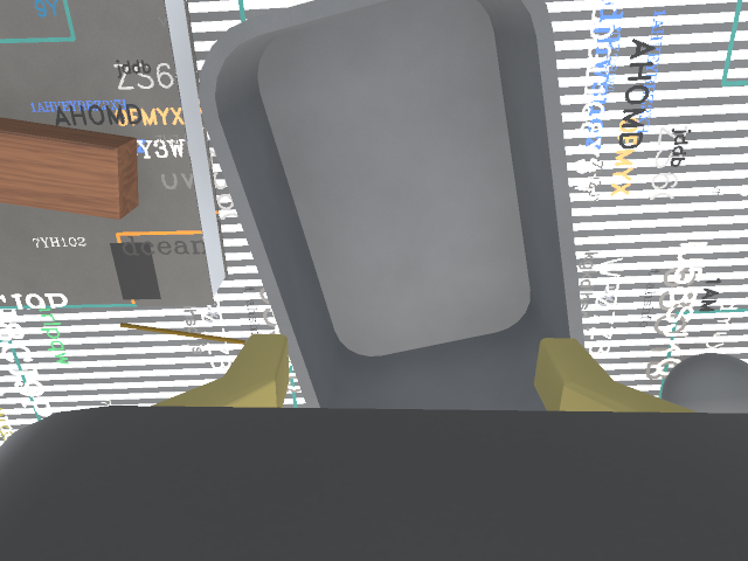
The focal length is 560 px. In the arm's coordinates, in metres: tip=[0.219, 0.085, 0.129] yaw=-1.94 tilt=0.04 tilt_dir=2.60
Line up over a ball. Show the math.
Ball: pixel (708, 383)
Spot straight below the gripper: (393, 165)
Error right in the picture ≈ 0.178 m
Error up in the picture ≈ -0.110 m
Picture right, in the arm's axes = (cos(yaw), sin(yaw)) = (cos(-1.94), sin(-1.94)) = (-0.361, -0.933)
Picture up, in the arm's axes = (-sin(yaw), cos(yaw)) = (0.933, -0.361)
Move = error right · picture right + error up · picture up = 0.178 · (-0.361, -0.933) + (-0.110) · (0.933, -0.361) = (-0.167, -0.126) m
New position = tip + move = (0.219, 0.085) + (-0.167, -0.126) = (0.052, -0.041) m
Distance to move = √((-0.167)² + (-0.126)²) = 0.209 m
Already lined up (within 0.02 m)? 0.209 ≥ 0.02, so no
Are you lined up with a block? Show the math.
Block: pixel (68, 168)
Spot straight below the gripper: (393, 165)
Error right in the picture ≈ -0.143 m
Error up in the picture ≈ 0.008 m
Picture right, in the arm's axes = (cos(yaw), sin(yaw)) = (cos(-1.94), sin(-1.94)) = (-0.361, -0.933)
Picture up, in the arm's axes = (-sin(yaw), cos(yaw)) = (0.933, -0.361)
Move = error right · picture right + error up · picture up = -0.143 · (-0.361, -0.933) + 0.008 · (0.933, -0.361) = (0.059, 0.131) m
New position = tip + move = (0.219, 0.085) + (0.059, 0.131) = (0.278, 0.216) m
Distance to move = √(0.059² + 0.131²) = 0.144 m
Lined up (within 0.02 m)? 0.144 ≥ 0.02, so no
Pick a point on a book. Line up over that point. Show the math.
Book: pixel (117, 94)
Spot straight below the gripper: (393, 165)
Error right in the picture ≈ -0.127 m
Error up in the picture ≈ 0.037 m
Picture right, in the arm's axes = (cos(yaw), sin(yaw)) = (cos(-1.94), sin(-1.94)) = (-0.361, -0.933)
Picture up, in the arm's axes = (-sin(yaw), cos(yaw)) = (0.933, -0.361)
Move = error right · picture right + error up · picture up = -0.127 · (-0.361, -0.933) + 0.037 · (0.933, -0.361) = (0.080, 0.105) m
New position = tip + move = (0.219, 0.085) + (0.080, 0.105) = (0.299, 0.190) m
Distance to move = √(0.080² + 0.105²) = 0.132 m
Already lined up (within 0.02 m)? 0.132 ≥ 0.02, so no
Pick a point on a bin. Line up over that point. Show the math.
Bin: pixel (402, 194)
Spot straight below the gripper: (393, 165)
Error right in the picture ≈ 0.005 m
Error up in the picture ≈ -0.016 m
Picture right, in the arm's axes = (cos(yaw), sin(yaw)) = (cos(-1.94), sin(-1.94)) = (-0.361, -0.933)
Picture up, in the arm's axes = (-sin(yaw), cos(yaw)) = (0.933, -0.361)
Move = error right · picture right + error up · picture up = 0.005 · (-0.361, -0.933) + (-0.016) · (0.933, -0.361) = (-0.017, 0.001) m
New position = tip + move = (0.219, 0.085) + (-0.017, 0.001) = (0.202, 0.086) m
Distance to move = √((-0.017)² + 0.001²) = 0.017 m
Already lined up (within 0.02 m)? 0.017 < 0.02, so yes
